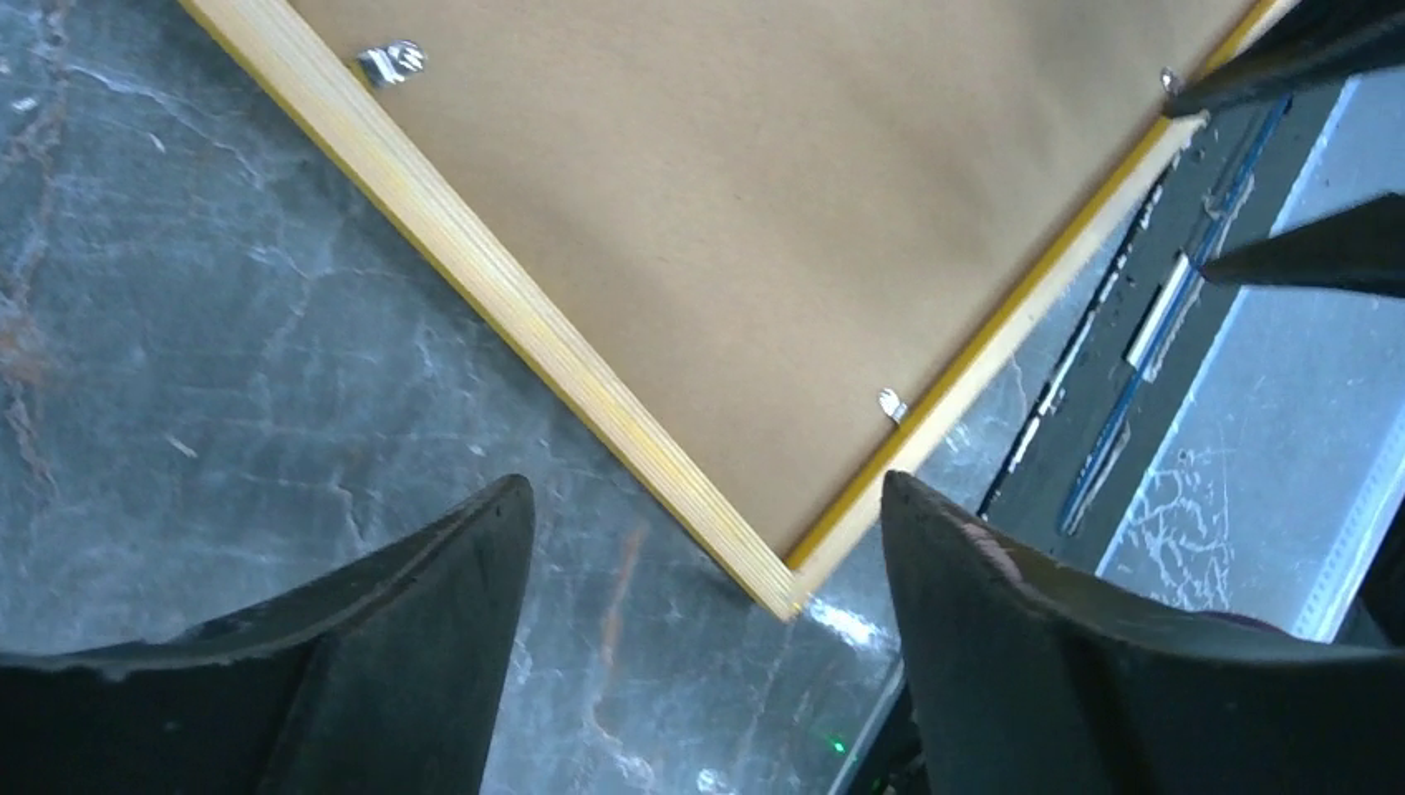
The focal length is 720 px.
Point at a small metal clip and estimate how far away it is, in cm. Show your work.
Pixel: (393, 62)
Opposite edges: (365, 71), (424, 54)
Apparent size = √((424 − 365)² + (71 − 54)²) = 61 px
Real size ≈ 1.4 cm
Distance = focal length × real size ÷ apparent size = 720 × 1.4 ÷ 61 = 16.5 cm
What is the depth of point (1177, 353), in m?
0.40
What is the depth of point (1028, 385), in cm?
34.6
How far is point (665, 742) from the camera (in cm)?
27.9
